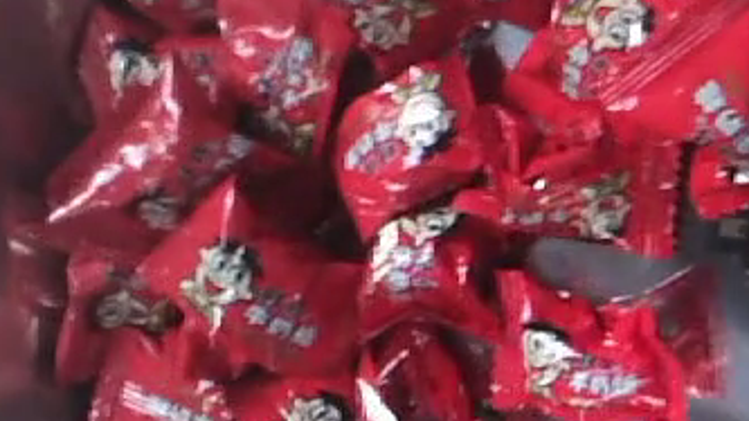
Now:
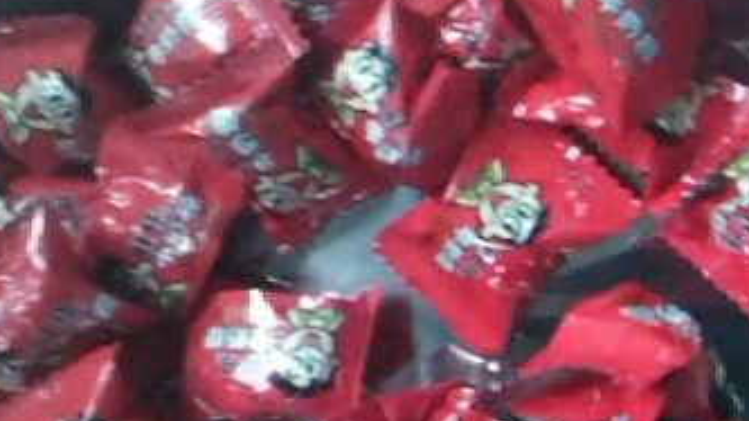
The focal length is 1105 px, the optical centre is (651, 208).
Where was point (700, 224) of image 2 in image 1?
out of view
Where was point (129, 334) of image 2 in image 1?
[269, 175]
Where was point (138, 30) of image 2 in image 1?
out of view
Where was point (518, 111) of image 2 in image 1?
out of view
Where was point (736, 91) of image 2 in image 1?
out of view
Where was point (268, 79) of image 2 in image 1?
out of view
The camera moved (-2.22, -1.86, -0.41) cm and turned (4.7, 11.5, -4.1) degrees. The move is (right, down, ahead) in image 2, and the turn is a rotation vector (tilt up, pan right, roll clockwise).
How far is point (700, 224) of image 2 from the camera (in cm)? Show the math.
In image 1: out of view, so can't triangulate
Depth by eye ≈ 19.8 cm
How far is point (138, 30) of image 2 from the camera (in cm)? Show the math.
In image 1: out of view, so can't triangulate
Depth by eye ≈ 19.2 cm
